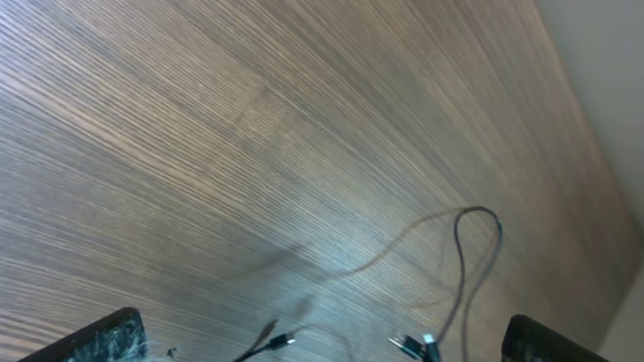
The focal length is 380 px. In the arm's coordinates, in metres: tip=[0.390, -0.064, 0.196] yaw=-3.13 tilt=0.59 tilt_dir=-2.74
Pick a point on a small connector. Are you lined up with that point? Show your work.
Small connector: pixel (412, 347)
Going straight down, the gripper lands at: (172, 183)
Gap right in the picture ≈ 0.257 m
Gap up in the picture ≈ -0.234 m
Picture right, in the arm's axes = (cos(yaw), sin(yaw)) = (cos(-3.13), sin(-3.13)) = (-1.000, -0.012)
Picture up, in the arm's axes = (-sin(yaw), cos(yaw)) = (0.012, -1.000)
Move = gap right × picture right + gap up × picture up = 0.257 × (-1.000, -0.012) + (-0.234) × (0.012, -1.000) = (-0.260, 0.231) m
Goal = tip + move = (0.390, -0.064) + (-0.260, 0.231) = (0.130, 0.167) m
Distance to move = √((-0.260)² + 0.231²) = 0.348 m
Lined up (within 0.02 m)? 0.348 ≥ 0.02, so no
